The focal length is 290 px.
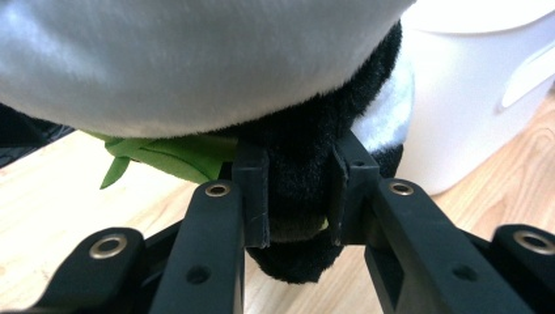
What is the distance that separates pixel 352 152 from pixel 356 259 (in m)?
0.16

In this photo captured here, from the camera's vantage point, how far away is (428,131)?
0.19m

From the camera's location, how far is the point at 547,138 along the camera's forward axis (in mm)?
289

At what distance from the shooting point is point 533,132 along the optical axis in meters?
0.30

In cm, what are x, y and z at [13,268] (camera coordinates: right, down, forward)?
(-22.9, 9.7, 24.5)

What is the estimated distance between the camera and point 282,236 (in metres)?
0.10

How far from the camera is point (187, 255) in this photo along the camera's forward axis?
0.182 ft

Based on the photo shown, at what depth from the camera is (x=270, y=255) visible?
11.2 centimetres

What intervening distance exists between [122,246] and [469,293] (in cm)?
6.7

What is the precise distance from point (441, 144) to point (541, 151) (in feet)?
0.53

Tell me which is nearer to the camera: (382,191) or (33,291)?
(382,191)

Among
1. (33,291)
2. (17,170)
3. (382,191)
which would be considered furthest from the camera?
(17,170)

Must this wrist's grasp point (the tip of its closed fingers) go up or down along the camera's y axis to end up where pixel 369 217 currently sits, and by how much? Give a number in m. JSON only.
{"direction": "down", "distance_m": 0.022}

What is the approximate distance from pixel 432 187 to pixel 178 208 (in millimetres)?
229

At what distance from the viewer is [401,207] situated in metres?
0.07

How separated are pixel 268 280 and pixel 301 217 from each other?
13.8 cm

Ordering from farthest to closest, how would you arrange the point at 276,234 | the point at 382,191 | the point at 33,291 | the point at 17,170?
the point at 17,170 → the point at 33,291 → the point at 276,234 → the point at 382,191

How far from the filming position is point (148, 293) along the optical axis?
6.3 centimetres

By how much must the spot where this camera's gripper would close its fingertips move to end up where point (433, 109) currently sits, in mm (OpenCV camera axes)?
(96, -26, 74)

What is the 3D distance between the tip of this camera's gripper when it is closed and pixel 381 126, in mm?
36

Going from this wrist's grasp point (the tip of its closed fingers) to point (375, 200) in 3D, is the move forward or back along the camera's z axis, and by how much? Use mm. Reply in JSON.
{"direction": "back", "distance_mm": 28}

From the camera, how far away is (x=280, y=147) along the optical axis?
0.09 meters

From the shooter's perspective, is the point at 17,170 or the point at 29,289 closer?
the point at 29,289

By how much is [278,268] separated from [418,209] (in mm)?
65

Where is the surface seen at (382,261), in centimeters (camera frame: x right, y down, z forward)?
(2.9, 2.9, 7.9)

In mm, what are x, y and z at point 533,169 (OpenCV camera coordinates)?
(238, 11, 262)
